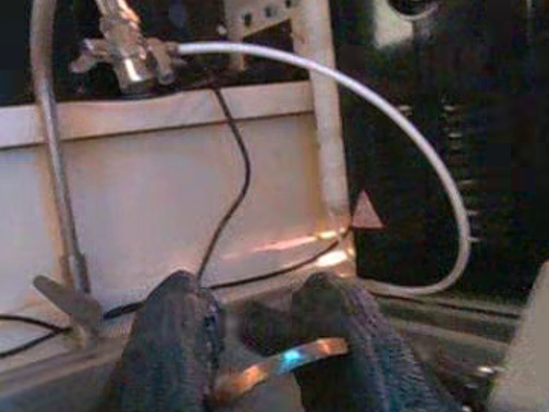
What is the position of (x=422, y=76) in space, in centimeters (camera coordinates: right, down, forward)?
(13.3, -11.6, 59.5)

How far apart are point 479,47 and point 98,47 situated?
1.062 feet

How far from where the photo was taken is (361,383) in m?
0.07

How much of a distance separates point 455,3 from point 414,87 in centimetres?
7.8

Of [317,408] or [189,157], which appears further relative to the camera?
[189,157]

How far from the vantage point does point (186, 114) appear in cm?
66.7

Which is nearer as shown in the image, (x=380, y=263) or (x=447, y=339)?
(x=447, y=339)

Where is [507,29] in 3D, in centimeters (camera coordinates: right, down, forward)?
(18.3, -13.9, 52.9)

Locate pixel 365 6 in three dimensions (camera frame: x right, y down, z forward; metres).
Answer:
(0.087, -0.192, 0.634)

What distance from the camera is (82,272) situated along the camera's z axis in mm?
559

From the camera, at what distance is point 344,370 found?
77 millimetres

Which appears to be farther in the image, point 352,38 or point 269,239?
point 269,239

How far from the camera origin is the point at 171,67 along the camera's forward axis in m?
0.42

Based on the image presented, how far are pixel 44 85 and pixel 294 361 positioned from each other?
0.51 m

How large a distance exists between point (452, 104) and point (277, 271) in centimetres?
29.5

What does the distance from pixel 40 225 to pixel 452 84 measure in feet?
1.33

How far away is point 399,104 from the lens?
616 millimetres

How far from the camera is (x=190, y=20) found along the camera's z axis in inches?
29.28

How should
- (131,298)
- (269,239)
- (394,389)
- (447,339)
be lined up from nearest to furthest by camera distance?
(394,389)
(447,339)
(131,298)
(269,239)

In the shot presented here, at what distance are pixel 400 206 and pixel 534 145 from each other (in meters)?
0.14

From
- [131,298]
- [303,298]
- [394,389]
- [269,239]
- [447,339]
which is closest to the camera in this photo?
[394,389]

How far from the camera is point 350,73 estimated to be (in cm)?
65.7

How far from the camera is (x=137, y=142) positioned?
655 millimetres
